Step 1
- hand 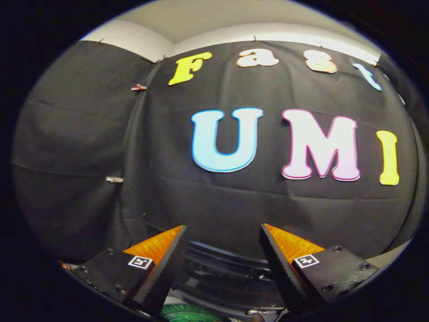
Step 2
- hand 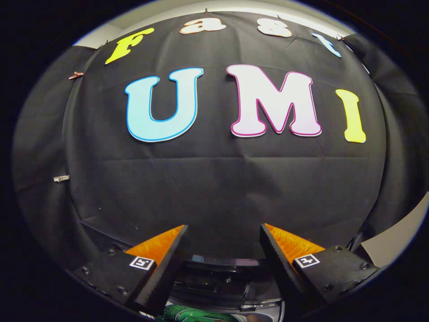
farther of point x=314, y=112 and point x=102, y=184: point x=102, y=184
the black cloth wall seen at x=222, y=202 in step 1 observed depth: 58.7 cm
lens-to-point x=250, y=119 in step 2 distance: 46.0 cm
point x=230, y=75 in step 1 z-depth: 66.5 cm
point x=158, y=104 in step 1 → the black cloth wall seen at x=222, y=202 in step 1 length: 75.7 cm
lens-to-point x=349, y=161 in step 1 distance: 39.9 cm
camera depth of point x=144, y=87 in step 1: 87.8 cm
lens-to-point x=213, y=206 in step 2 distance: 50.5 cm
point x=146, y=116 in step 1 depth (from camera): 82.8 cm
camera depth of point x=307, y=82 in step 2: 41.8 cm
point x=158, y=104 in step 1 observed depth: 81.6 cm
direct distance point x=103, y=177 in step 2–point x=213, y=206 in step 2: 51.5 cm
